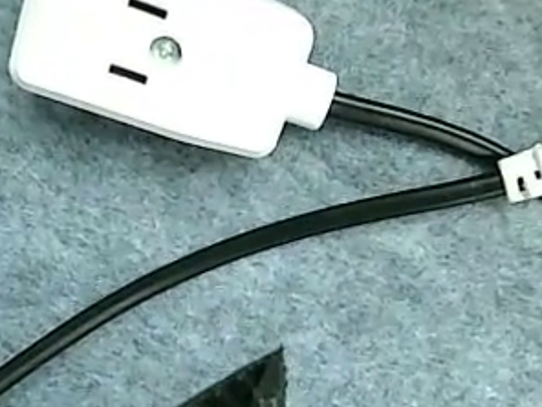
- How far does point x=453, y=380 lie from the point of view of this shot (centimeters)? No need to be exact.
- approximately 19 centimeters
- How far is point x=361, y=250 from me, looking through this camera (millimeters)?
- approximately 178 millimeters
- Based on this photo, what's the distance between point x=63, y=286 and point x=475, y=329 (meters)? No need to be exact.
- approximately 0.09 meters
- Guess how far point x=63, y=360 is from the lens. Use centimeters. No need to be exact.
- approximately 19 centimeters
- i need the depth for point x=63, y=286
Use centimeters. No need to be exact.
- approximately 18 centimeters
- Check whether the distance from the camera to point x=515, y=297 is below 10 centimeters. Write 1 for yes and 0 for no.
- 0
